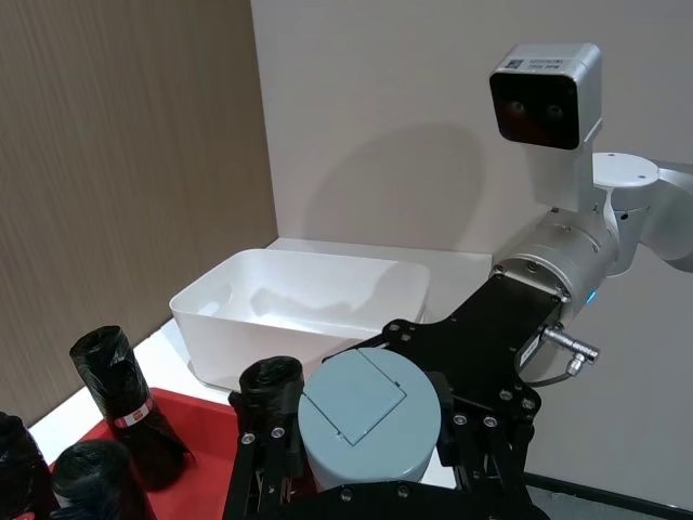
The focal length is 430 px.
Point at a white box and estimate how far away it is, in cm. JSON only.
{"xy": [265, 303], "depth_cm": 68.1}
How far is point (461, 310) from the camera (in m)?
0.245
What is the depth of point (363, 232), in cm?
94.8
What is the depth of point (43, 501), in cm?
29.6
